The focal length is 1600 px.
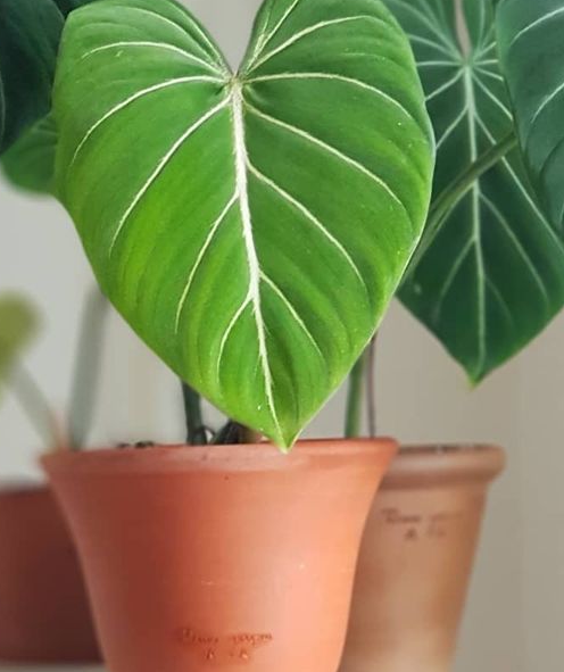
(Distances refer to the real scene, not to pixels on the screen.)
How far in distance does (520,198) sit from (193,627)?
30 cm

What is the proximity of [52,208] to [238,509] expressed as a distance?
3.53ft

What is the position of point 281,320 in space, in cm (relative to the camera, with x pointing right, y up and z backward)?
(0, 1, -62)

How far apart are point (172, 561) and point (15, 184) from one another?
0.35 meters

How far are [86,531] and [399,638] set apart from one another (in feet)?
0.64

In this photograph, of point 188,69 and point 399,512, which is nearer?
point 188,69

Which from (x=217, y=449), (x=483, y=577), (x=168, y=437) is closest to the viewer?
(x=217, y=449)

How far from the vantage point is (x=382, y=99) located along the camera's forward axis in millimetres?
662

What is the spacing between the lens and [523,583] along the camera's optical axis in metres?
0.98

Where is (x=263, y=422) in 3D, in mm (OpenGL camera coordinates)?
(-7, -33, -608)

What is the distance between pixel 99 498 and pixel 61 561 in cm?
43

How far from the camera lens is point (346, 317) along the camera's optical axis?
62 centimetres

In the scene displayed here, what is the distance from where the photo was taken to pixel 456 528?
904mm

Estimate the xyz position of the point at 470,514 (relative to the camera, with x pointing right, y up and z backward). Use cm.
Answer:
(11, -10, -91)

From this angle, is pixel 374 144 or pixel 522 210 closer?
pixel 374 144

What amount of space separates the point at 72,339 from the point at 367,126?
46.2 inches

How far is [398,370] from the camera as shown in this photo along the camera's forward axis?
1.04m

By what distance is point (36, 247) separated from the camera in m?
1.77

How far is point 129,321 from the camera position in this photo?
25.2 inches

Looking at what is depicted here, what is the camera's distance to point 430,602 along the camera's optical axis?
2.96 feet

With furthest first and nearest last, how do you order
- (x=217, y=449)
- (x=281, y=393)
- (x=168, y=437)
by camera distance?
(x=168, y=437)
(x=217, y=449)
(x=281, y=393)

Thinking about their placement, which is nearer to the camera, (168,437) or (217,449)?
(217,449)

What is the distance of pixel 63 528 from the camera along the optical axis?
121 cm
